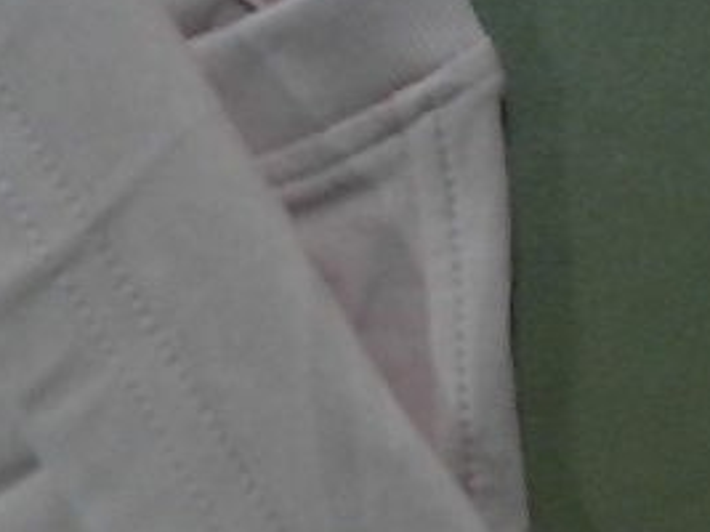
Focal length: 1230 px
What's the depth of the surface at (x=445, y=118) in this frame? In centimeters, please. Number only. 15.0
From this vantage point, how far off is the surface at (x=155, y=142)? In centimeters, please. Number only. 14.8
What's the range from the camera to the surface at (x=214, y=445)? In centimeters, please. Number only. 15.3
How far away does the surface at (x=581, y=65) sit from the point where this was shot? In centimeters, please. Number only. 15.1
I'd like the distance from the camera to the surface at (x=426, y=347). In centimeters, please. Number only. 15.1
Range to the surface at (x=269, y=355)? In centimeters, please. Number only. 15.1
